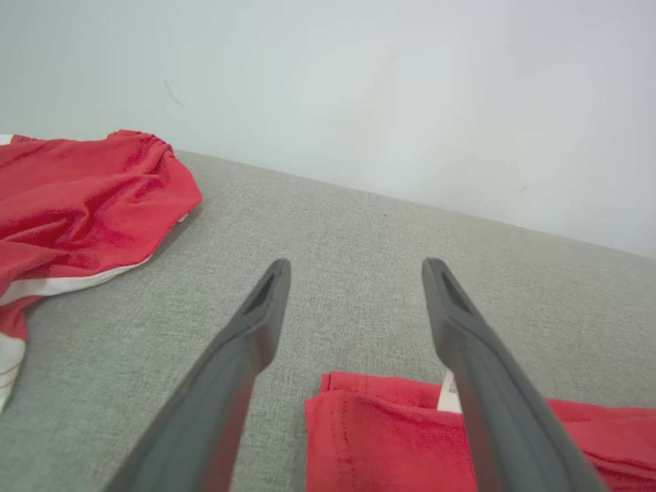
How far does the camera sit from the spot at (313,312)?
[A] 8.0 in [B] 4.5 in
A
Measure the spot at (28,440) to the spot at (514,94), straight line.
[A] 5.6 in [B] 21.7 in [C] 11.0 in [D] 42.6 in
B
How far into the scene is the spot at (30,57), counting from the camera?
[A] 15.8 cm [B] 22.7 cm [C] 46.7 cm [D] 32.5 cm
C
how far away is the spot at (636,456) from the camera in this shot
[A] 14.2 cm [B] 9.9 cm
A
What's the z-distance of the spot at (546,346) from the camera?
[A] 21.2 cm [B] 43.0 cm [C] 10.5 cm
A
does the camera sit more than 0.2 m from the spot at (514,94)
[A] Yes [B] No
A
